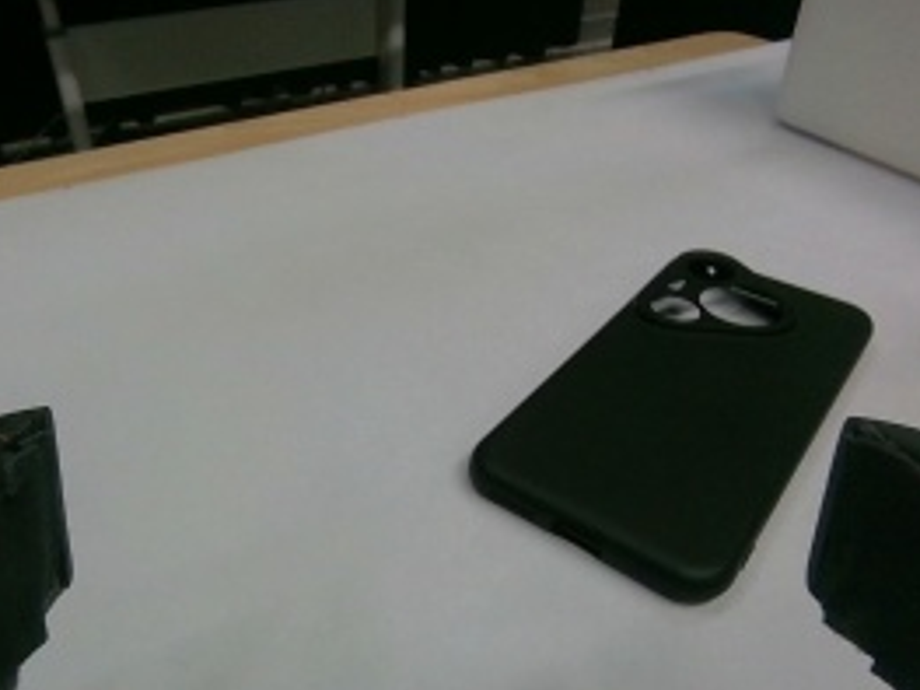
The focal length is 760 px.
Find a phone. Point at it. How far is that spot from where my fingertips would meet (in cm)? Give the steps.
Where the fingertips would meet: at (436, 457), depth ≈ 11.2 cm
Phone: at (641, 457), depth ≈ 21.9 cm
Ahead = object depth - fingertip depth = 21.9 - 11.2 = 10.7 cm
Right of the fingertips ≈ 7.0 cm
Down from the fingertips ≈ 0.6 cm
Distance = √(ahead² + right² + down²) = √(10.7² + 7.0² + 0.6²) = 12.8 cm
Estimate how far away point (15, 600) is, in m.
0.079
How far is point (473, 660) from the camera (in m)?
0.180
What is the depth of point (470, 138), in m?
0.428
